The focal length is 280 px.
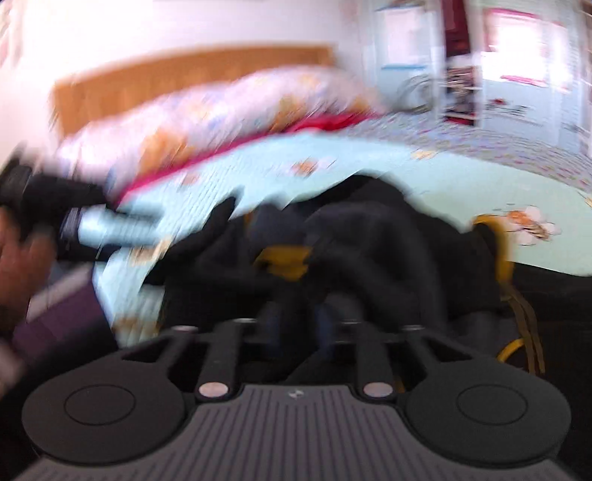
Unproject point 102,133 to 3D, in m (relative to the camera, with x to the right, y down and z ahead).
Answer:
(-0.608, -0.336, 0.673)

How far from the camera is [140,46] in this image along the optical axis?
3.140 ft

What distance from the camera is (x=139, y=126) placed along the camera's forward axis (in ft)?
2.355

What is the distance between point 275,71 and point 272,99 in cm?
28.1

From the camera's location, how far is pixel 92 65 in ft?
2.742

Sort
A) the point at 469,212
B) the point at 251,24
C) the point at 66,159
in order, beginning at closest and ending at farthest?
the point at 469,212 → the point at 66,159 → the point at 251,24

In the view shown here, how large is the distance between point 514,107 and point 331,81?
5.248 feet

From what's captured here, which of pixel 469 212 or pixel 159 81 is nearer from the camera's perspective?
pixel 469 212

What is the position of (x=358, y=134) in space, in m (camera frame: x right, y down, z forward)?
(0.271, -0.462, 1.128)

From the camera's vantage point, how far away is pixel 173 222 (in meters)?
0.562

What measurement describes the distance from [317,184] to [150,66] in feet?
3.233

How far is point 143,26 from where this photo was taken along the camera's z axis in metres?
0.915

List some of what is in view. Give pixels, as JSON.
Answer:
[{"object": "garment", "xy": [371, 237]}, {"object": "yellow band", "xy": [283, 259]}]

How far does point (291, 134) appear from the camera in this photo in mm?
1087

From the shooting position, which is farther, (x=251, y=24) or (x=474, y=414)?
(x=251, y=24)

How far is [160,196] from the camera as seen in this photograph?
71.4 cm

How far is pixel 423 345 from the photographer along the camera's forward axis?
7.3 cm

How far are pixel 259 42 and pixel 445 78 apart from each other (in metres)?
1.597
